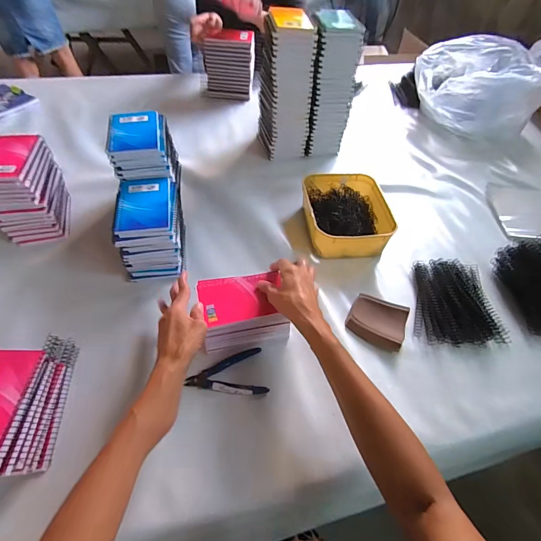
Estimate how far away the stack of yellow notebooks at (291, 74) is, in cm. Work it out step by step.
Edge pixels: (292, 7), (281, 159)
True span ≈ 35.8 cm
Span in the image = √((292 - 281)² + (159 - 7)²) = 152 px
Focal length ≈ 340 px
Distance from the camera = focal length × true span / span in the image = 340 × 35.8 / 152 = 80.1 cm
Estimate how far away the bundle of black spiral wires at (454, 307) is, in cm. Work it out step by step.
Edge pixels: (414, 332), (507, 332)
True span ≈ 16.2 cm
Span in the image = 507 - 414 = 93 px
Distance from the camera = focal length × true span / span in the image = 340 × 16.2 / 93 = 59.2 cm
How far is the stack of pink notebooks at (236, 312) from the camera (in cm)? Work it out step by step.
Edge pixels: (205, 338), (289, 326)
True span ≈ 13.3 cm
Span in the image = √((289 - 205)² + (338 - 326)²) = 85 px
Distance from the camera = focal length × true span / span in the image = 340 × 13.3 / 85 = 53.2 cm
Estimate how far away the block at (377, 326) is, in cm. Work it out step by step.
Edge pixels: (346, 317), (405, 334)
True span ≈ 10.0 cm
Span in the image = √((405 - 346)² + (334 - 317)²) = 61 px
Distance from the camera = focal length × true span / span in the image = 340 × 10.0 / 61 = 55.7 cm
